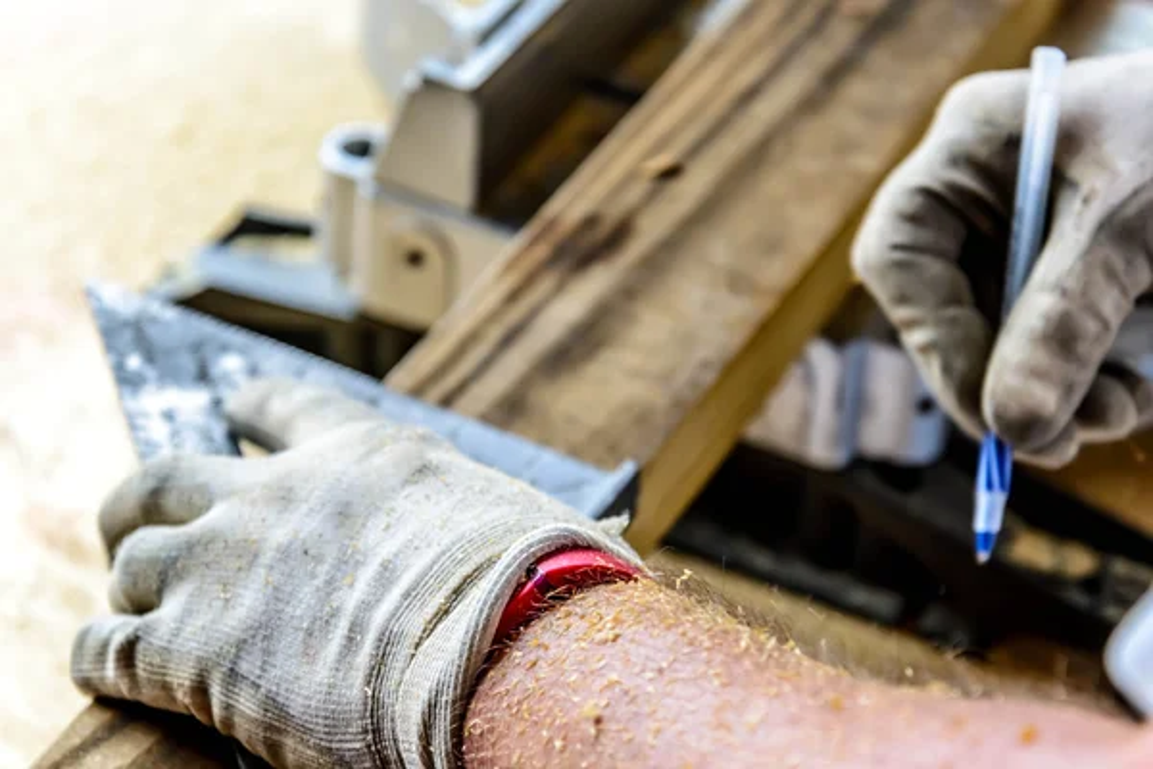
Query: From where this photo was taken, how far away is the blue and white pen?
1) 2139 millimetres
2) 474 millimetres
3) 1007 millimetres
Result: 2
Query: Check the length of the blue and white pen.
1) 90 millimetres
2) 149 millimetres
Result: 2
